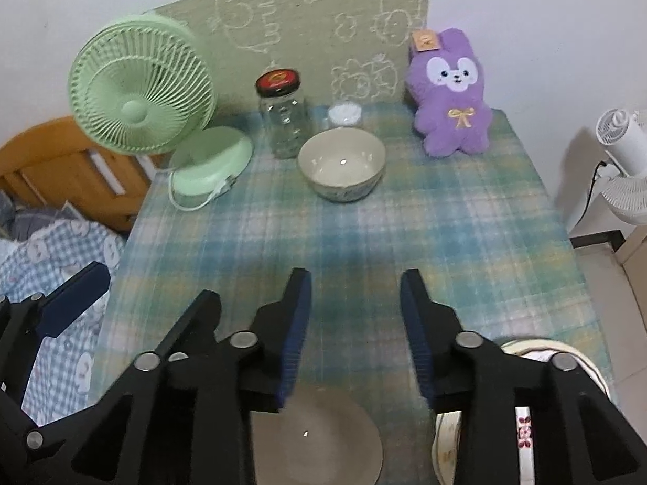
After turning the printed photo 180 degrees, which side of the purple plush rabbit is the jar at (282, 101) on, left or right? right
If the jar drifted to the left in the image and the purple plush rabbit didn't move, would the two get closer horizontally? no
